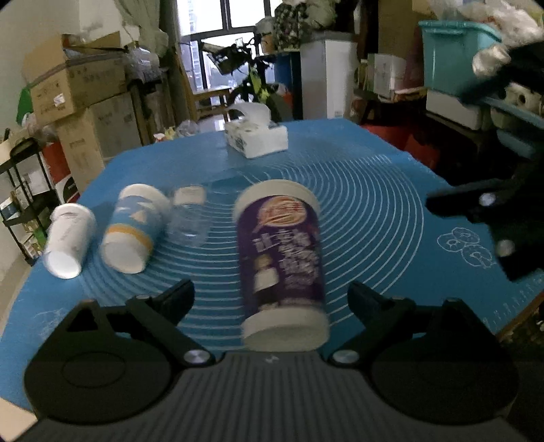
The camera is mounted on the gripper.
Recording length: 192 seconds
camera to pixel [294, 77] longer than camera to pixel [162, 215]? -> Yep.
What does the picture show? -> A gripper's dark round-ended fingers reach over a blue surface with several bottle-like objects on it, in a cluttered room with boxes and plants.
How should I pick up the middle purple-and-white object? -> Grip it gently around its sides and keep it level as you lift.
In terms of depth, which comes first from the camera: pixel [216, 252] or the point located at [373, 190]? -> Pixel [216, 252].
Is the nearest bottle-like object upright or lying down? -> It looks to be standing upright.
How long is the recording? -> The recording is 192 seconds long.
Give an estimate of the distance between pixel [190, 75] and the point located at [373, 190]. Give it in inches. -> 102.1 in.
